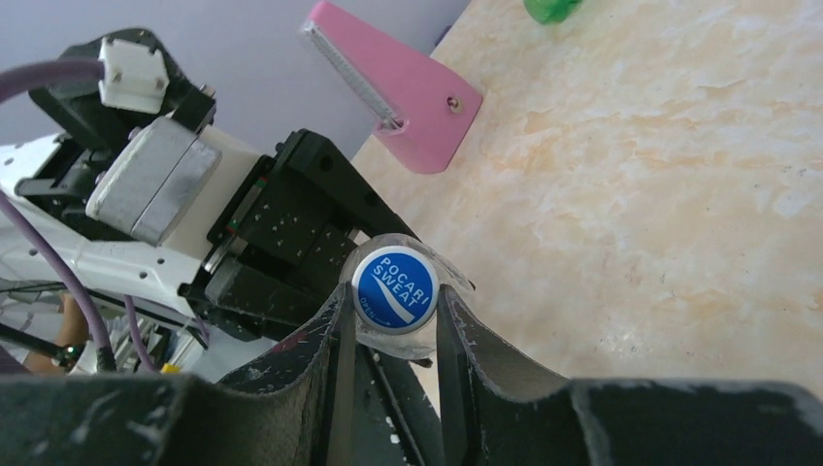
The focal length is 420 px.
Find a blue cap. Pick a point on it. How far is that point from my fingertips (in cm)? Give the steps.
Where the fingertips would meet: pixel (400, 294), depth ≈ 14.9 cm
Blue cap: pixel (395, 283), depth ≈ 13.6 cm
Forward = object depth - fingertip depth = 13.6 - 14.9 = -1.3 cm
Right of the fingertips ≈ -0.1 cm
Down from the fingertips ≈ -0.5 cm
Straight-line distance = √(forward² + right² + down²) = √((-1.3)² + (-0.1)² + (-0.5)²) = 1.4 cm
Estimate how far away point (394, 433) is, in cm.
33.9
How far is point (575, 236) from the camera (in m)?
0.309
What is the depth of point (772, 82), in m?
0.258
